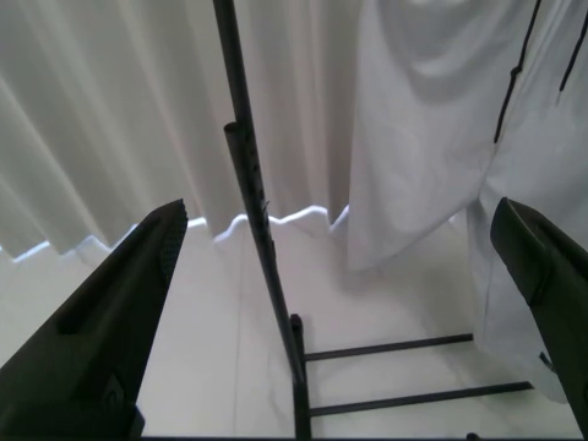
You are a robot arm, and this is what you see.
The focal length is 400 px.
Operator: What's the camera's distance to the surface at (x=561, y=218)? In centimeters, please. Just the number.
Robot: 49.6
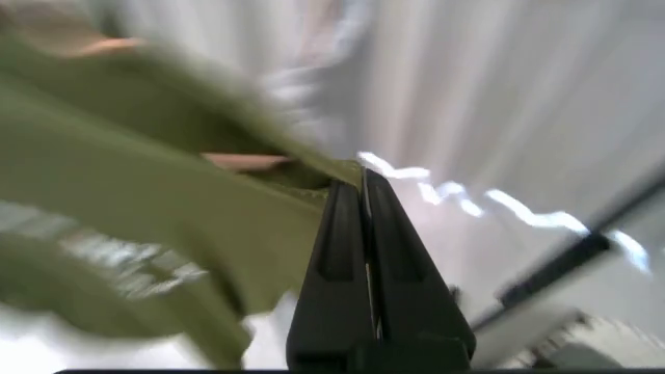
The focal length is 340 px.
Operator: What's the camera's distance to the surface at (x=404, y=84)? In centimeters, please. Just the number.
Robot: 108.5
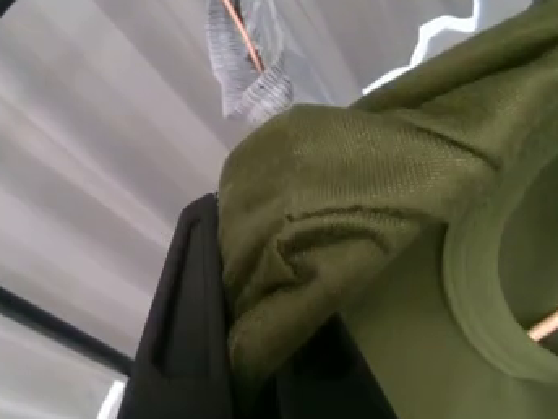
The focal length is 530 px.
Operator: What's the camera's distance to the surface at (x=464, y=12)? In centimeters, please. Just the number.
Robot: 174.0
